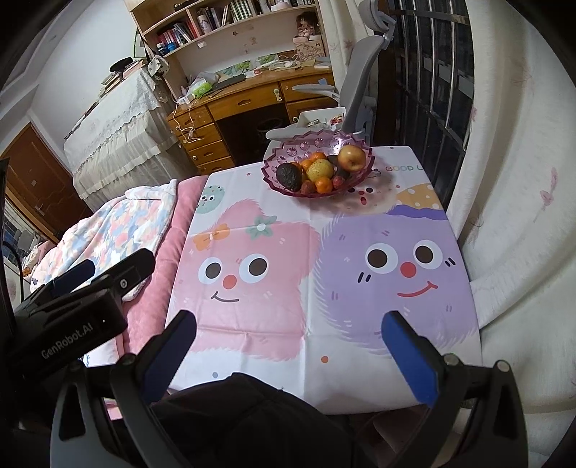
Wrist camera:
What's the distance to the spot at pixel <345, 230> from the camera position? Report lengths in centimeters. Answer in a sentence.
The spot at pixel <345, 230> has a depth from the camera of 45.1 cm.
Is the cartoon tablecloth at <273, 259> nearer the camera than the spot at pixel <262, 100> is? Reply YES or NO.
YES.
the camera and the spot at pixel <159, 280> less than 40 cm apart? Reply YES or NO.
NO.
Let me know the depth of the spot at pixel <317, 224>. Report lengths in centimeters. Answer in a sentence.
The camera is separated from the spot at pixel <317, 224> by 47.7 cm.
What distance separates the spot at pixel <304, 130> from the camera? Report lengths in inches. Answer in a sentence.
In this image, the depth of the spot at pixel <304, 130> is roughly 26.2 in.
